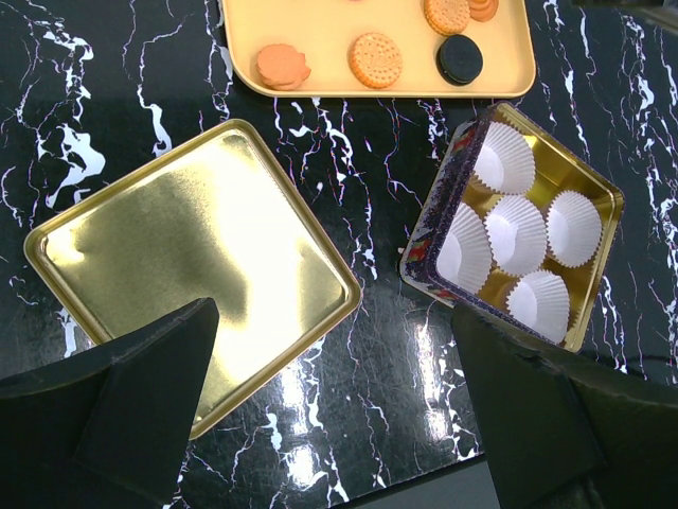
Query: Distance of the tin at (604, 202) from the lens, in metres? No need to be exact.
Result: roughly 0.40 meters
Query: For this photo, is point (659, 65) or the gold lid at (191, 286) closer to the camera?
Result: the gold lid at (191, 286)
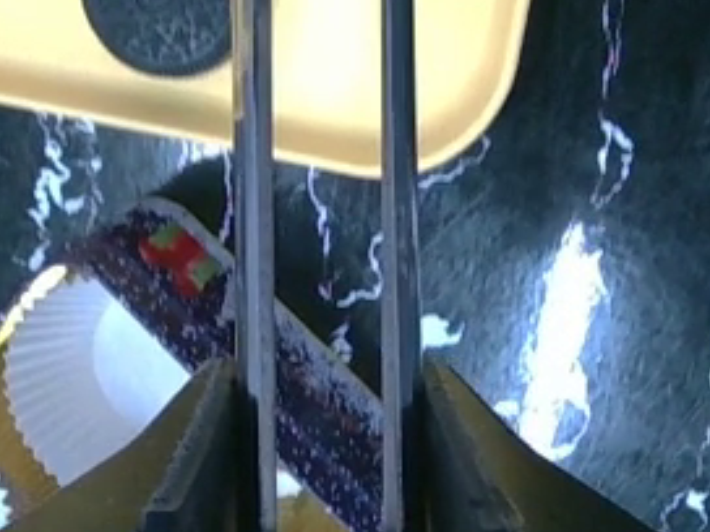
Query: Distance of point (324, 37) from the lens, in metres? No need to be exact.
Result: roughly 0.26 meters
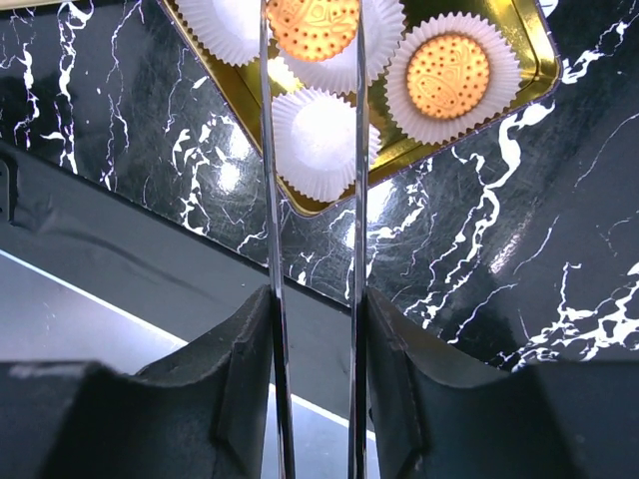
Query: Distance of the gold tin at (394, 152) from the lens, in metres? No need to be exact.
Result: roughly 0.25 meters
